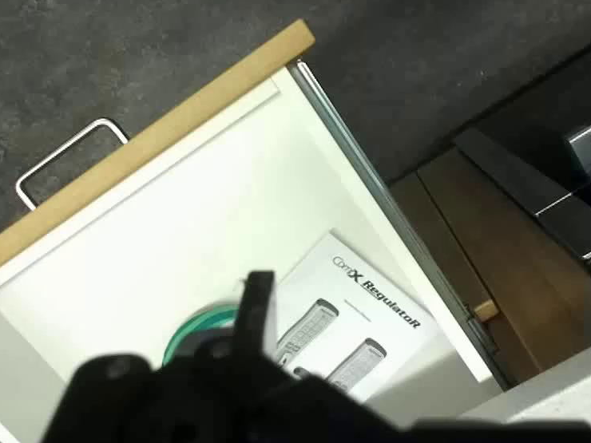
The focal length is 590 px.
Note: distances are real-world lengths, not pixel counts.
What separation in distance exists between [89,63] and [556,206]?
103.3 cm

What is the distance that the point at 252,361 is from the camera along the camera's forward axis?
11.3 cm

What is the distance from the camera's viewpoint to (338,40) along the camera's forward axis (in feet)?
3.994

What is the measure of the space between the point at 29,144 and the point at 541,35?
114.2cm

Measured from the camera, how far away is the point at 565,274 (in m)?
0.557

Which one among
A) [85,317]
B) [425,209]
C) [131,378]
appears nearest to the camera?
[131,378]

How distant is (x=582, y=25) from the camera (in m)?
1.174

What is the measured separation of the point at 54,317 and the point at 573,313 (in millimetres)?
492

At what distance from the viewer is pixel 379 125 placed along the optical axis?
1271 millimetres

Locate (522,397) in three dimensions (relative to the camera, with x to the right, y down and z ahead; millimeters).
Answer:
(169, 131, 431)

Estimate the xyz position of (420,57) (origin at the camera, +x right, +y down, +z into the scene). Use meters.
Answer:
(0.262, -0.345, 1.215)

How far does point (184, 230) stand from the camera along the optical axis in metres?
0.553

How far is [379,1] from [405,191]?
391mm

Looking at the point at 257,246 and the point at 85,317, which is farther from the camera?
the point at 85,317

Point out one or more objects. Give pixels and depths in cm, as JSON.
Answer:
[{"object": "Regulator booklet", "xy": [356, 318], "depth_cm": 56.6}]

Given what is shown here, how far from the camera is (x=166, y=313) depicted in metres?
0.585

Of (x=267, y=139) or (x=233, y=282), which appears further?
(x=233, y=282)

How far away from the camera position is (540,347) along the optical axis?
0.497 meters
